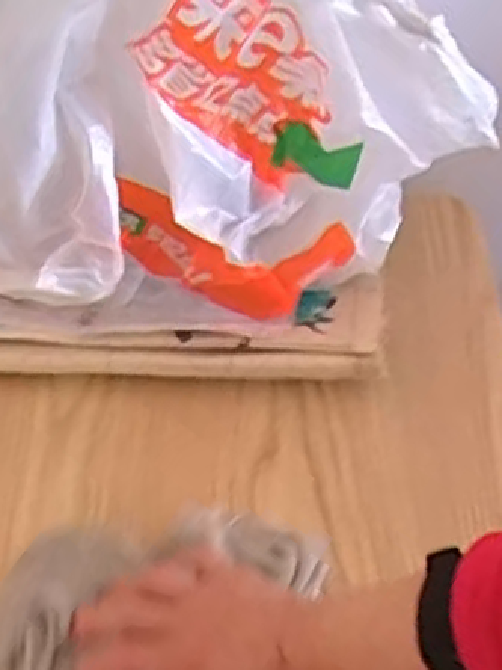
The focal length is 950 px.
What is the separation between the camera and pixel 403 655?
0.454 meters

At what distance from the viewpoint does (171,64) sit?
611 mm

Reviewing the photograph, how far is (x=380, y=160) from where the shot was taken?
68.6cm

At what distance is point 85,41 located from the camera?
1.993 feet

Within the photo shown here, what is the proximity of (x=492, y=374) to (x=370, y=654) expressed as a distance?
1.043ft

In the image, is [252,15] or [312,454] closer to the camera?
[252,15]

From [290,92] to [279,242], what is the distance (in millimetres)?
114

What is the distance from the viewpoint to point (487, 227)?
42.09 inches

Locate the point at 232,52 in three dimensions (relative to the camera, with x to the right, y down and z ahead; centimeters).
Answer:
(-1.3, -16.9, 61.3)

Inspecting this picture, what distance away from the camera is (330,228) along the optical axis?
2.330 ft

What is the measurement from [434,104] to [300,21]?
0.375ft

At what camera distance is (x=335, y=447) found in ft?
2.207

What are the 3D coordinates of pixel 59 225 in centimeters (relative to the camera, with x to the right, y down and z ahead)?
(-13.0, -7.2, 65.1)

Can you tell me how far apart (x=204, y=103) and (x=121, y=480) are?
252mm

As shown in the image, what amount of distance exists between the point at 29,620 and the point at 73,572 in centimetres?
4.8

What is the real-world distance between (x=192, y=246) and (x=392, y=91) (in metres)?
0.168

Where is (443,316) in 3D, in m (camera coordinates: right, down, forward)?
(0.151, -0.012, 0.780)

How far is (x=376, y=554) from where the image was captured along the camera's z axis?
605 millimetres

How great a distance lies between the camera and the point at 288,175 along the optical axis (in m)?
0.703
